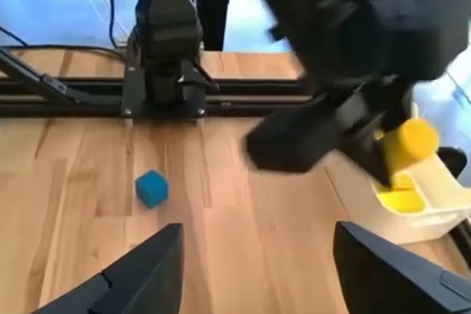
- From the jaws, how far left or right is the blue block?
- Approximately 10.3 cm left.
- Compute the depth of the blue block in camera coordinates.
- It's roughly 47.0 cm from the lens.
